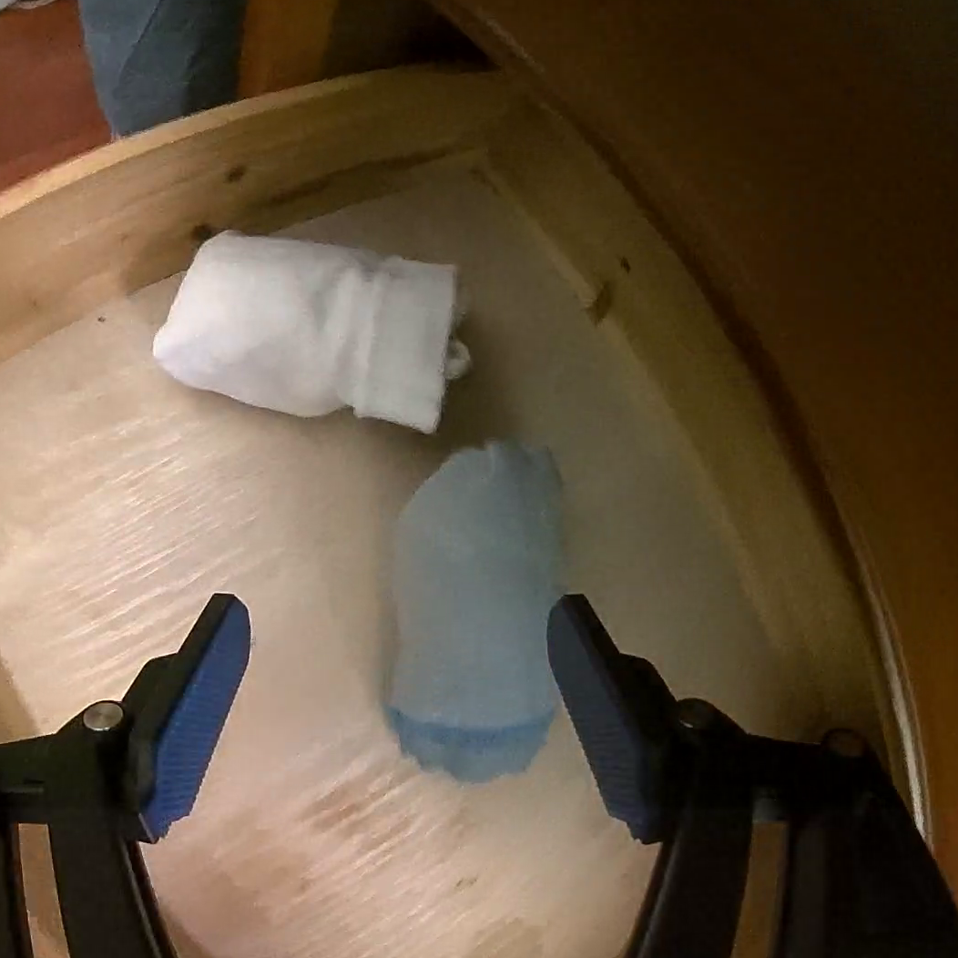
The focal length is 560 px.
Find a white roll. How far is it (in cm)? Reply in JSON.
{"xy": [311, 336], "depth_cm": 15.4}
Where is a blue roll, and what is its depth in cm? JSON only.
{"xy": [475, 614], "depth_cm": 14.7}
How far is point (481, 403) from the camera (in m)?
0.212
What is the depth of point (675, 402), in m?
0.225
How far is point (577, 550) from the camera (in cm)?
20.7
